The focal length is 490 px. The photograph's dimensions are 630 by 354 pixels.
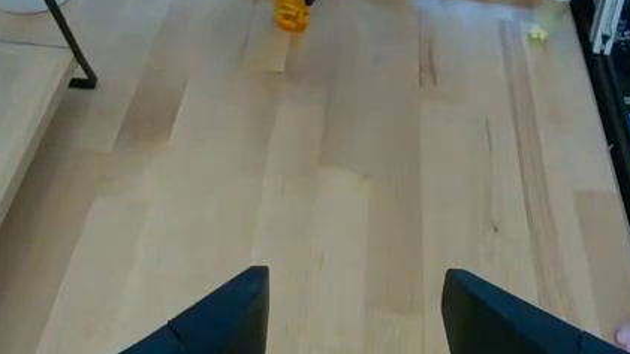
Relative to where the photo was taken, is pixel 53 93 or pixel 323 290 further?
pixel 53 93

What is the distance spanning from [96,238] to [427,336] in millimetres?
275

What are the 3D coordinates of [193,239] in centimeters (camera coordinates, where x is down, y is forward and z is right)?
(5.2, 39.6, -10.0)

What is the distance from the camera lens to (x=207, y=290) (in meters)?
0.37

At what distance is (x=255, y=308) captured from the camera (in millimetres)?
84

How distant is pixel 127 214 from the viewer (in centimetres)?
40.5

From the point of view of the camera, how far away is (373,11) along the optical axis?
1.871 feet

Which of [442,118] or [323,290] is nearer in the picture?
[323,290]

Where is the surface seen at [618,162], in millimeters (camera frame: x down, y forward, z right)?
(-14, 471, 296)

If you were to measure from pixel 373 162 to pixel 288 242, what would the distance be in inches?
4.51

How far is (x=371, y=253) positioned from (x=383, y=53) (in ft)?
0.79

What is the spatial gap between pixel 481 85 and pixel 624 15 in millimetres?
259

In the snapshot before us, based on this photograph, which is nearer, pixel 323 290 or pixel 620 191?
pixel 323 290

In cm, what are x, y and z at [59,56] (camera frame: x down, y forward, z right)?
(-10.7, 43.5, -22.8)

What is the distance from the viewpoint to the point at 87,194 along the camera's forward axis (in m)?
0.41

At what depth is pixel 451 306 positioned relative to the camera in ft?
0.33

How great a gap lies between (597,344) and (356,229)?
13.52 inches

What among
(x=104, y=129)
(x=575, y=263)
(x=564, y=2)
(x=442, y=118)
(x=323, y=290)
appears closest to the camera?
(x=323, y=290)

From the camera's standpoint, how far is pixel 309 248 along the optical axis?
0.40 m

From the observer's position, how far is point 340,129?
0.47 meters

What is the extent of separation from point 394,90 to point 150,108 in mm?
243

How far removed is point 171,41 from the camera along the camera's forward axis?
1.717 ft

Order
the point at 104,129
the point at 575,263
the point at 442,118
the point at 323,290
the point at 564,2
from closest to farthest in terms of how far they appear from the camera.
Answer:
1. the point at 323,290
2. the point at 575,263
3. the point at 104,129
4. the point at 442,118
5. the point at 564,2
